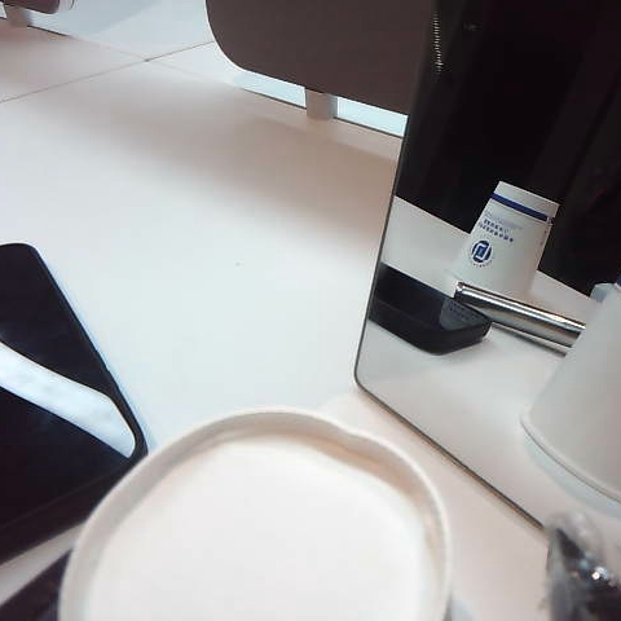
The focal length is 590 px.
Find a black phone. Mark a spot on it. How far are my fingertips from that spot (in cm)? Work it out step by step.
Where the fingertips would meet: pixel (331, 537), depth ≈ 9.6 cm
Black phone: pixel (437, 324), depth ≈ 20.6 cm
Ahead = object depth − fingertip depth = 20.6 − 9.6 = 11.0 cm
Right of the fingertips ≈ 2.7 cm
Down from the fingertips ≈ -3.2 cm
Distance = √(ahead² + right² + down²) = √(11.0² + 2.7² + (-3.2)²) = 11.8 cm
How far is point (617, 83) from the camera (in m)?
0.149
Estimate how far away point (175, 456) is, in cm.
9.7
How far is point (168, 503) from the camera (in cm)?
9.1
